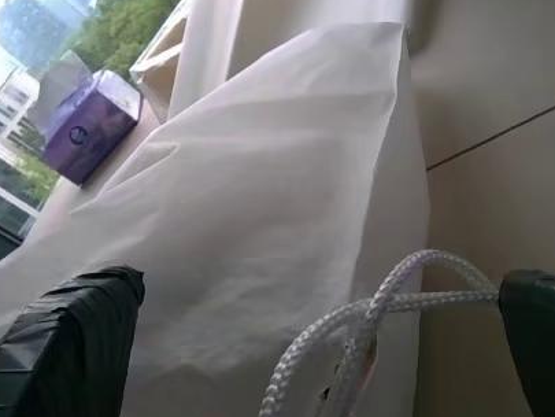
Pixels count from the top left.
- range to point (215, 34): 40.4cm
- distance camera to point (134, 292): 10.2cm
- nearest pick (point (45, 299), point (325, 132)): point (45, 299)
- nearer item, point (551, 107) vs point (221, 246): point (221, 246)
